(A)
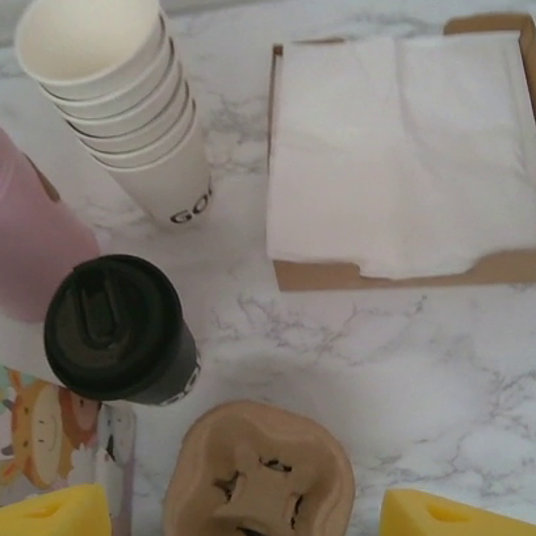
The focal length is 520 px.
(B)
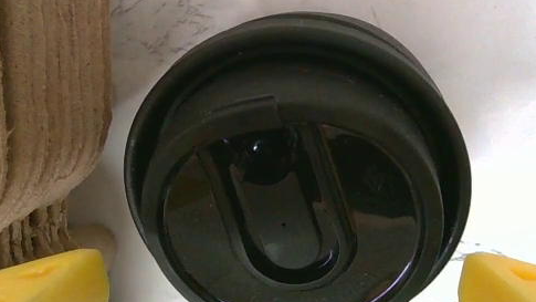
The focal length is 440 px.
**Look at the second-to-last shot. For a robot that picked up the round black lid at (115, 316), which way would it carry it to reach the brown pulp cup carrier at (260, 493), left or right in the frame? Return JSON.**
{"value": "right"}

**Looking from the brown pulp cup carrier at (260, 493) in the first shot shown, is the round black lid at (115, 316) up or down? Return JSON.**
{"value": "up"}

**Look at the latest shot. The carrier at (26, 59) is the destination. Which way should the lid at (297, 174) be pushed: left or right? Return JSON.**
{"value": "left"}

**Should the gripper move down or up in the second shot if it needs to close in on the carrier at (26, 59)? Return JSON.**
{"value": "up"}

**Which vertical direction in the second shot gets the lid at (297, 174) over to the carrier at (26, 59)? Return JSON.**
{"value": "up"}

